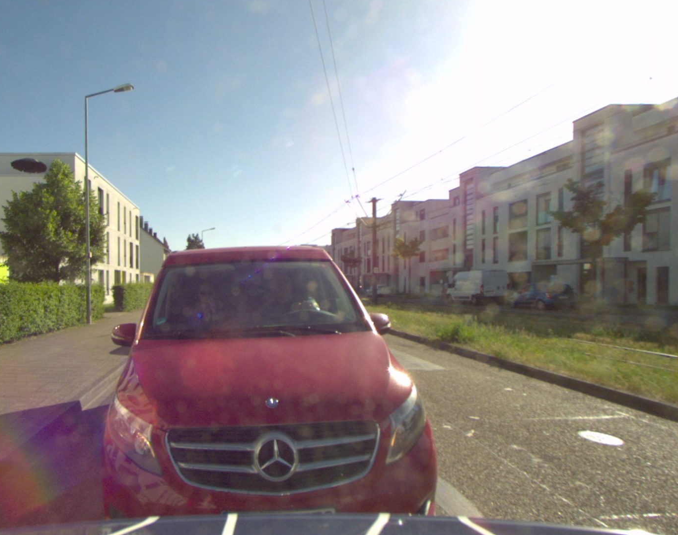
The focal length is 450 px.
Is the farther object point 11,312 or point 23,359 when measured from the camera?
point 11,312

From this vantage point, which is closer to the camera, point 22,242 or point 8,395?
point 8,395

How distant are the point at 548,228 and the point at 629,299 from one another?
10.4 meters

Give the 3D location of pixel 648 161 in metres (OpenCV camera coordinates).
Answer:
(17.55, -6.21, 32.69)

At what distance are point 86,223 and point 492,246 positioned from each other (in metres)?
39.4

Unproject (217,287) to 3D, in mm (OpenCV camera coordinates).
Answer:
(-993, 161, 3426)

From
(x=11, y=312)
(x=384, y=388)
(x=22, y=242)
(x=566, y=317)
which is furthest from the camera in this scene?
(x=566, y=317)

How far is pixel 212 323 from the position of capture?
4069 mm

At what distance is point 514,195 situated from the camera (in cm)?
4465

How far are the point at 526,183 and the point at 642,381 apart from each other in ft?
125

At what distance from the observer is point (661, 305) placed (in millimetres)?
28986

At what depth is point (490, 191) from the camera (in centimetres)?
5037

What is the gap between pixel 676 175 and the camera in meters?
31.0

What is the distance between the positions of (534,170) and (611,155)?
1032 centimetres

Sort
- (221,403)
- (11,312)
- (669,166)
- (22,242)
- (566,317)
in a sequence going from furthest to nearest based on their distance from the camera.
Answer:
(669,166) → (566,317) → (22,242) → (11,312) → (221,403)

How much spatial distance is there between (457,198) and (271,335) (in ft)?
182

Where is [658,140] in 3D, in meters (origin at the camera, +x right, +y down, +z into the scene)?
(17.70, -7.27, 32.14)

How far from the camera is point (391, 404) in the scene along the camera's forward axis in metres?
2.52

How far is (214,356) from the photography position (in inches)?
107

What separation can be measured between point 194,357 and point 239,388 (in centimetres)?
53

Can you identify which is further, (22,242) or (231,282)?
(22,242)

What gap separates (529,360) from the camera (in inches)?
346

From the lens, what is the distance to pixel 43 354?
8.59 m
